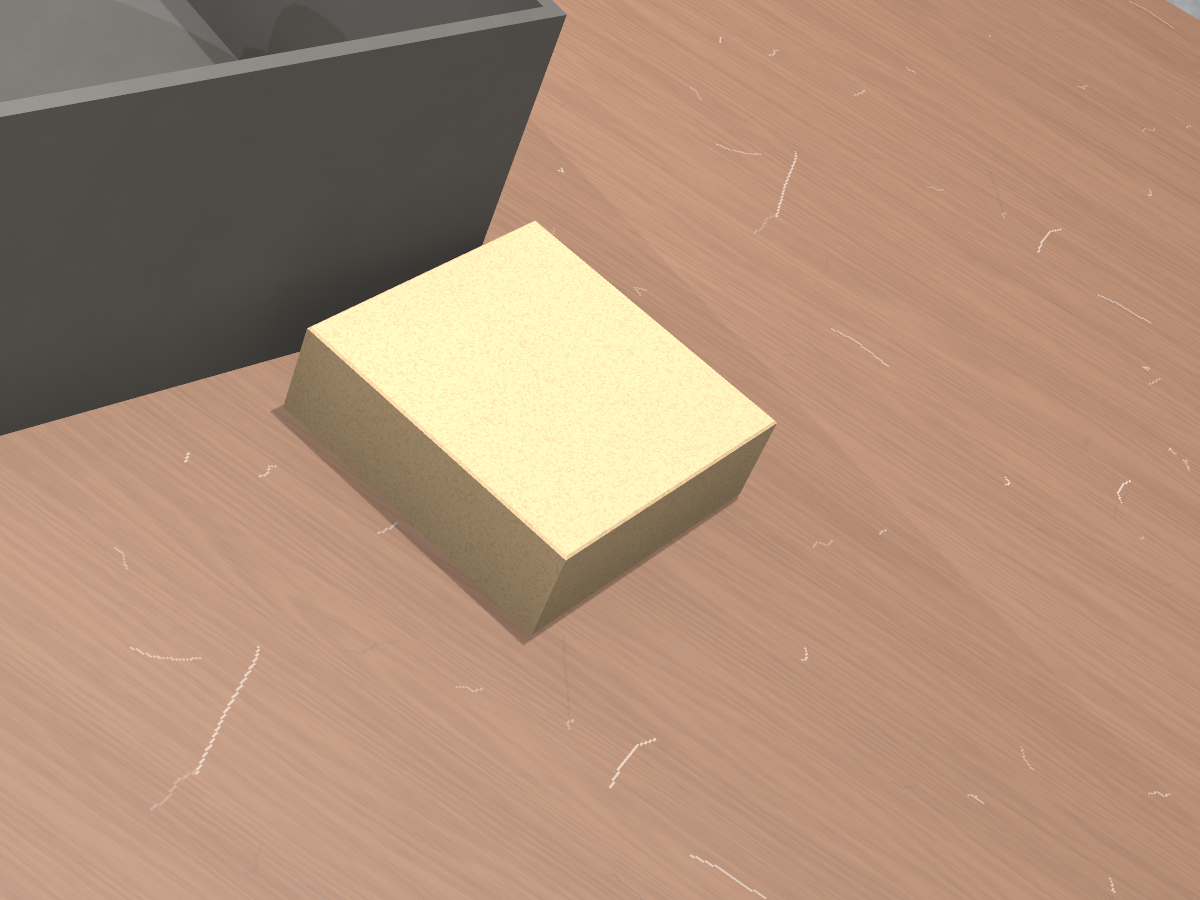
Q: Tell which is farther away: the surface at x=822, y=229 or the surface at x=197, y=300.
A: the surface at x=822, y=229
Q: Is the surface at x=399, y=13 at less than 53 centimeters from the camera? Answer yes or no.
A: no
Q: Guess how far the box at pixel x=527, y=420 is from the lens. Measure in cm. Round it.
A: around 64 centimeters
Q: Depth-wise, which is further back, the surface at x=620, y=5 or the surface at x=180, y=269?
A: the surface at x=620, y=5
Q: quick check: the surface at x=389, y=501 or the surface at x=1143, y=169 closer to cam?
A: the surface at x=389, y=501
